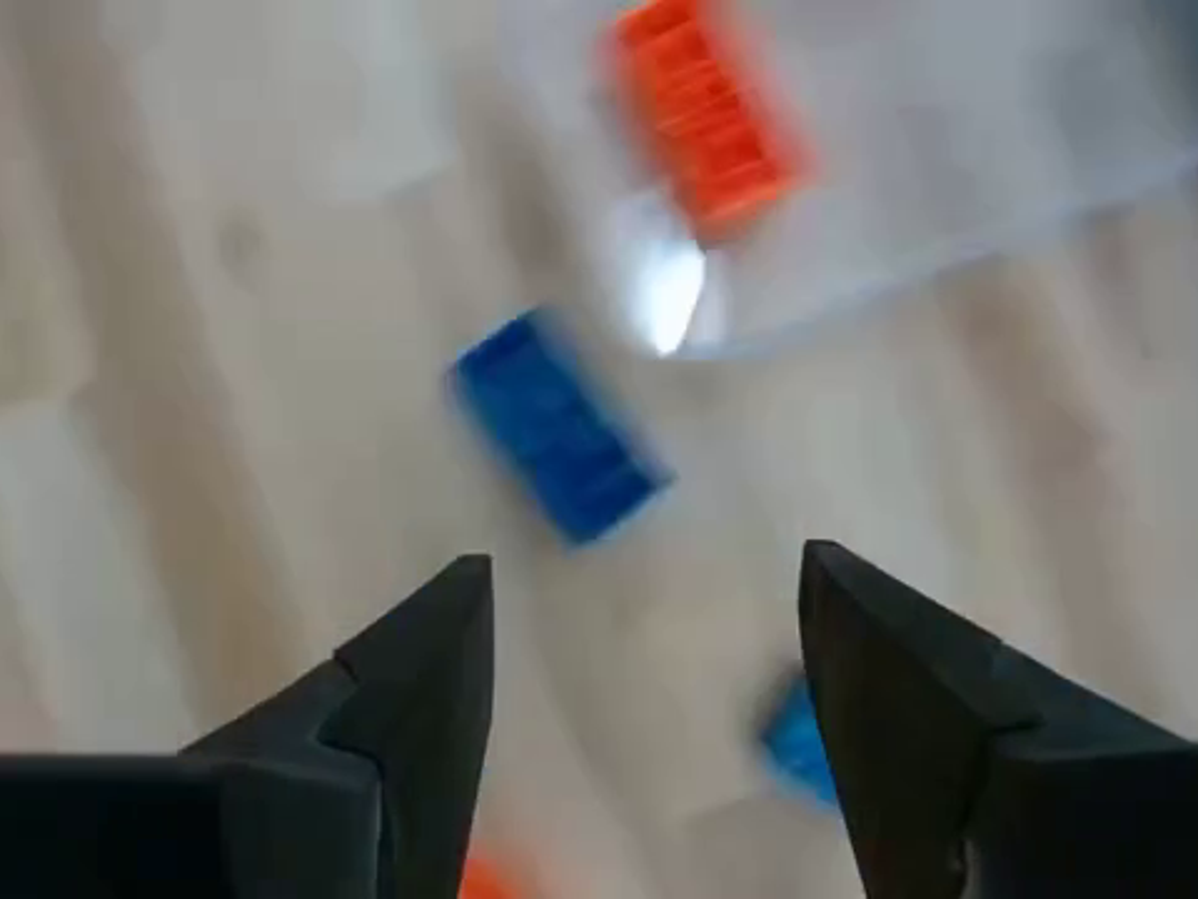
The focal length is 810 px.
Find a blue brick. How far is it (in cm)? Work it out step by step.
Location: (560, 428)
Edges: (485, 340), (620, 519)
Apparent size = √((620 - 485)² + (519 - 340)²) = 224 px
True size ≈ 6.6 cm
Distance = focal length · true size / apparent size = 810 · 6.6 / 224 = 23.9 cm
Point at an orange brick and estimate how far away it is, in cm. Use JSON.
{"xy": [707, 111], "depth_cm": 22.3}
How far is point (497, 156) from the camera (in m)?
0.26
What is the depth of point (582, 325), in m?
0.26
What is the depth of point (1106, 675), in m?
0.25
